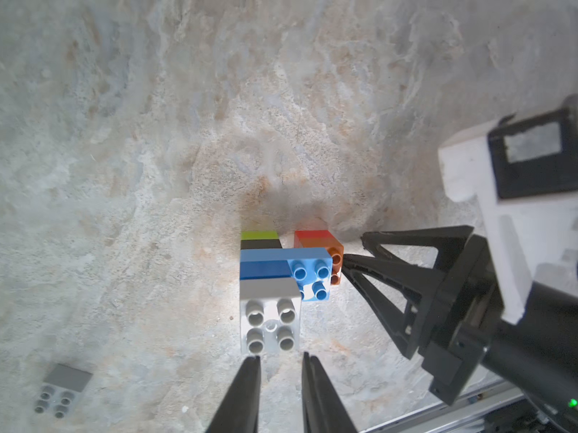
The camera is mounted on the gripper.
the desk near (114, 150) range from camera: 17 cm.
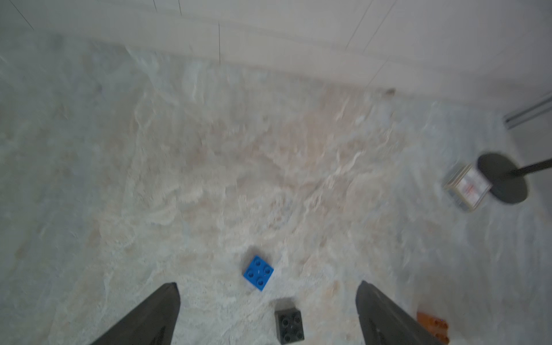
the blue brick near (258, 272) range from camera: 25 cm.
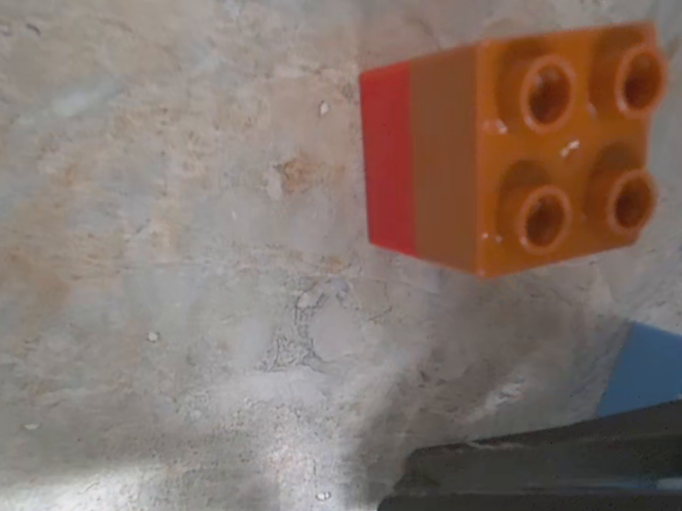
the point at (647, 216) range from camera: 10 cm.
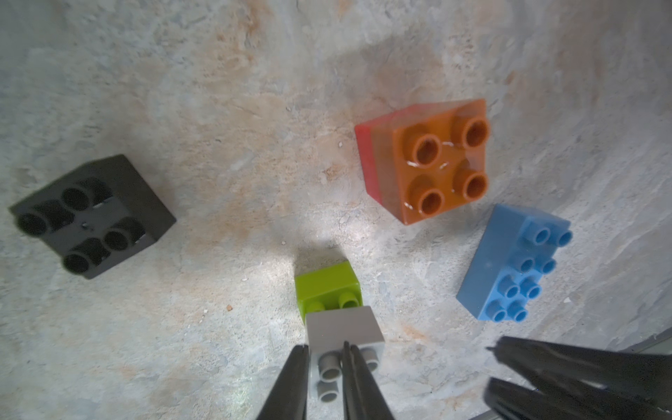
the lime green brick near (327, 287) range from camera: 11 cm.
